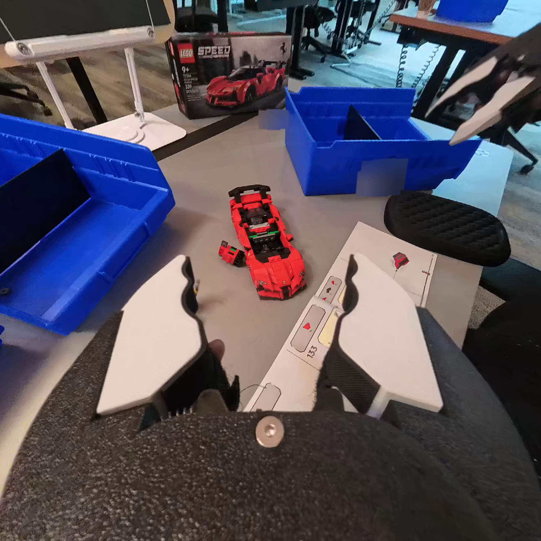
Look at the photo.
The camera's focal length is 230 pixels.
Is the bin located at [323, 170] nearer to the point the photo was taken from than the white stand located at [136, 130]? Yes or no?
yes

I'm checking: the black chair armrest located at [444, 227] further than 80 cm from the camera? Yes or no?
no

Check if the surface at [164, 127] is closer to camera than the open instruction booklet located at [364, 245]. Yes or no?
no

Does the red lego car located at [267, 244] lie farther from the camera than the surface at [192, 310]? Yes or no?
yes

Camera distance of the surface at [521, 445], in cm? Round it.
5 cm

